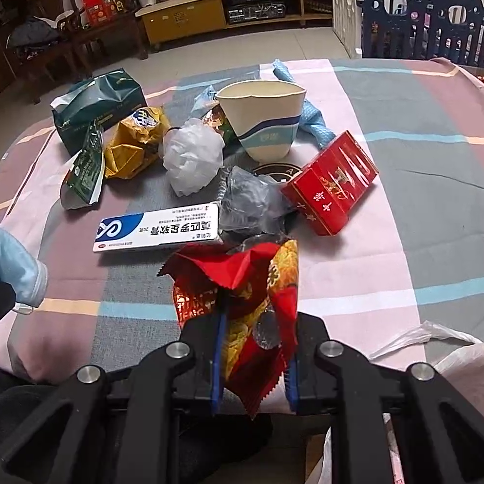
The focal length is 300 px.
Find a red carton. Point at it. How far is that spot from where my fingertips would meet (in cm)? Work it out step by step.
Where the fingertips would meet: at (258, 299), depth ≈ 12.9 cm
Red carton: at (331, 183), depth ≈ 26.5 cm
Ahead = object depth - fingertip depth = 26.5 - 12.9 = 13.6 cm
Right of the fingertips ≈ 6.7 cm
Down from the fingertips ≈ -6.7 cm
Straight-line distance = sqrt(ahead^2 + right^2 + down^2) = sqrt(13.6^2 + 6.7^2 + (-6.7)^2) = 16.6 cm
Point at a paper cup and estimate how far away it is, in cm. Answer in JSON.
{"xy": [263, 120], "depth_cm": 31.1}
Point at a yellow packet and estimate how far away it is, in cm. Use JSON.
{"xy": [136, 142], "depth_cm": 34.0}
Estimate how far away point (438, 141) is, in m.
0.333
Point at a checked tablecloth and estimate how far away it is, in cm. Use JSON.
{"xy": [479, 213], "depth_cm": 25.9}
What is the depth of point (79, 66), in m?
2.045
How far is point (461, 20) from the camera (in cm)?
106.9
